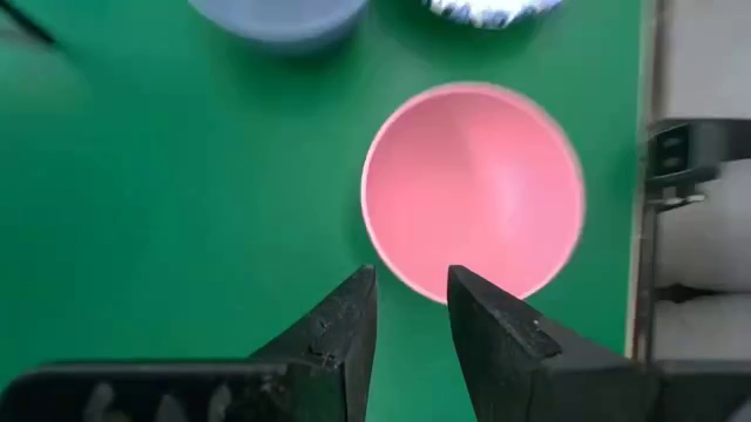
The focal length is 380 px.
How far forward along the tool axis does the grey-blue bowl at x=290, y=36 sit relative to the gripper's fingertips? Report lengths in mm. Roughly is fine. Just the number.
182
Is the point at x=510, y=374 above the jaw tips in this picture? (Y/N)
N
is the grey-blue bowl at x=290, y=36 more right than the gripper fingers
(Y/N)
N
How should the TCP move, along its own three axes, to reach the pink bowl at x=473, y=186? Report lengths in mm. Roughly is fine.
right: 68, down: 31 and forward: 210
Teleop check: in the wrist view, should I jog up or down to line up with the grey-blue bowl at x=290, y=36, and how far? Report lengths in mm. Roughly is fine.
up: 81
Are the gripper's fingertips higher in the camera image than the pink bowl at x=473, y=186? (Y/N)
N
